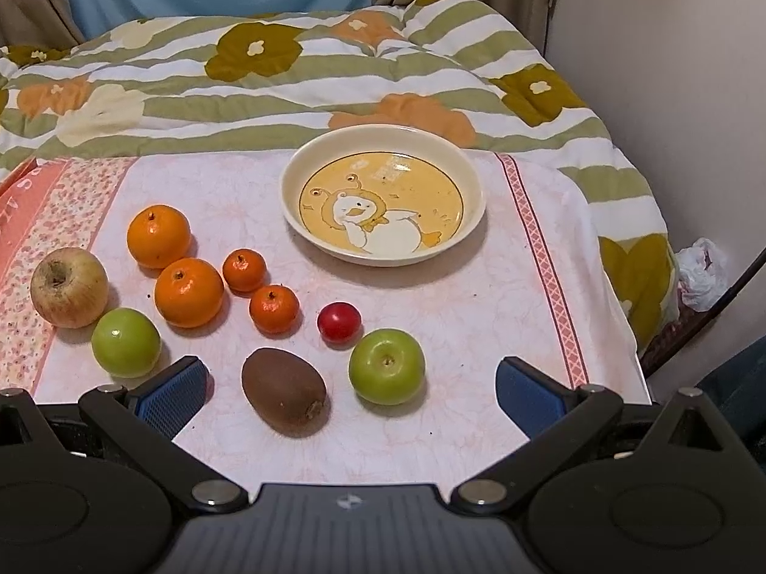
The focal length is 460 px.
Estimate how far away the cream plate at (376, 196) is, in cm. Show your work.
Physical size ≈ 19.3 cm
Opposite edges: (281, 195), (483, 195)
Size in pixels = 483 - 281 = 202 px
Distance = focal length * physical size / size in pixels = 460 * 19.3 / 202 = 44.0 cm
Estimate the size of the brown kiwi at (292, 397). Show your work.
Physical size ≈ 7.2 cm
Opposite edges: (250, 355), (321, 426)
Size in pixels = sqrt((321 - 250)^2 + (426 - 355)^2) = 100 px
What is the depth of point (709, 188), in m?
0.731
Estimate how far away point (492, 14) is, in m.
1.074
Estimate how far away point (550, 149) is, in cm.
77.0
